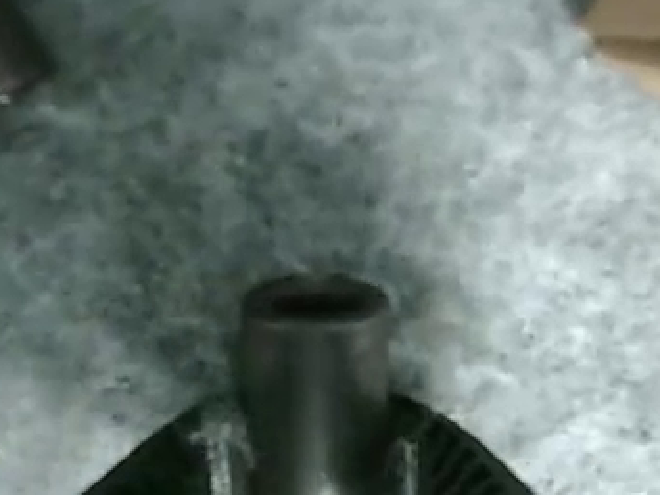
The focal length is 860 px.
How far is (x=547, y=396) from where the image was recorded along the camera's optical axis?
0.361 ft

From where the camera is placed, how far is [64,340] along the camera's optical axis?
0.107 meters

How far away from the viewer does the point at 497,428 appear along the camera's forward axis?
0.366 feet

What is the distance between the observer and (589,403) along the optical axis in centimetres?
11.1

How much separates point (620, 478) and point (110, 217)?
0.242 feet

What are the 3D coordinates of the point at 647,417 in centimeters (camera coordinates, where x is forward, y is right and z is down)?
(11.1, 4.1, 2.2)

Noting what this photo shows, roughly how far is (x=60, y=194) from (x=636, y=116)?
6.8 centimetres

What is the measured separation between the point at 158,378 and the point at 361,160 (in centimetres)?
3.7

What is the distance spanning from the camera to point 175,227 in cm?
10.3

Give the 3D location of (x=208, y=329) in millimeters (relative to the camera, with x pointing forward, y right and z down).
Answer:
(107, -15, 10)

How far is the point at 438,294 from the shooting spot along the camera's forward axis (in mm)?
106

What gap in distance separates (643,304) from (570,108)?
1.05 inches

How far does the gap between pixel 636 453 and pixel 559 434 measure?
0.036 feet

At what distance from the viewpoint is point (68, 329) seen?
0.351 ft

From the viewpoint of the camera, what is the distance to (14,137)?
0.100m

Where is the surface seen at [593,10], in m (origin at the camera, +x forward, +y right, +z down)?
(0.095, 0.029, -0.026)

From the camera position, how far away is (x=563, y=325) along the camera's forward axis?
107 mm
